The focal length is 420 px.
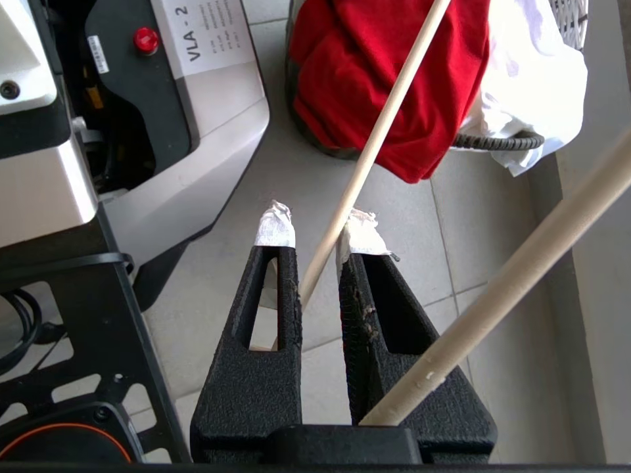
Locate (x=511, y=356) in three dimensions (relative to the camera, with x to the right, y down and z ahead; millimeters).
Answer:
(416, 257, 947)

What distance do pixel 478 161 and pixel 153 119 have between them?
0.663 m

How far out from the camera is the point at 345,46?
43.1cm

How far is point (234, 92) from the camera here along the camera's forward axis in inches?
19.43

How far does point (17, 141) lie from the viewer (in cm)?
25.1

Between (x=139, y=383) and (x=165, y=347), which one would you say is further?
(x=165, y=347)

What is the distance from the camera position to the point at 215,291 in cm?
72.9

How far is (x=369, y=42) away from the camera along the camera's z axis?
0.421m

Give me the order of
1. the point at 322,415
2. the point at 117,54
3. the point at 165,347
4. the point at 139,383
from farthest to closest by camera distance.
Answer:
the point at 322,415, the point at 165,347, the point at 117,54, the point at 139,383

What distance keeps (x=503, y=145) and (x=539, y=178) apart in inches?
21.98

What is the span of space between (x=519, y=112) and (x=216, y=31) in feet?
1.135

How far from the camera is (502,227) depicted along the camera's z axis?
91.9 cm

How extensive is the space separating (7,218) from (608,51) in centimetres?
85.9

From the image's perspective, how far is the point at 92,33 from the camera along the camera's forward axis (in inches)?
17.69

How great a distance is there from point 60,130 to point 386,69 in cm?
30.3

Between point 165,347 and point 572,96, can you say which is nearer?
point 572,96

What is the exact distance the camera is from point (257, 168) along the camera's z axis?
2.450 feet

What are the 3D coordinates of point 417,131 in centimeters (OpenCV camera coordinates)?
(10.3, -10.7, 44.7)

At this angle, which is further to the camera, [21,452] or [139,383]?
[139,383]

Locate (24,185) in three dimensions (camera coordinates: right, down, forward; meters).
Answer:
(-0.178, -0.031, 0.246)

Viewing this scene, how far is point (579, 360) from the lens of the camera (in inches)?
37.10

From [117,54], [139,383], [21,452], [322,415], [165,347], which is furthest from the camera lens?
[322,415]

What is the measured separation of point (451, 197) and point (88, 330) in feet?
2.493
